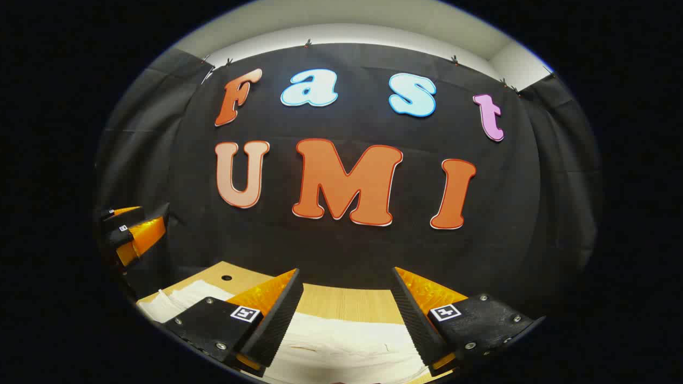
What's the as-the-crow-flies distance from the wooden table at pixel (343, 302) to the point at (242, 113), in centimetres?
The direct distance between the wooden table at pixel (343, 302) and the point at (242, 113) works out to 92.7cm.

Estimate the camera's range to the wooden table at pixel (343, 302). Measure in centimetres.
Relative to the camera, the wooden table at pixel (343, 302) sits at a depth of 53.6cm.

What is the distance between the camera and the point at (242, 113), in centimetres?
Looking through the camera, the point at (242, 113) is about 54.2cm away.

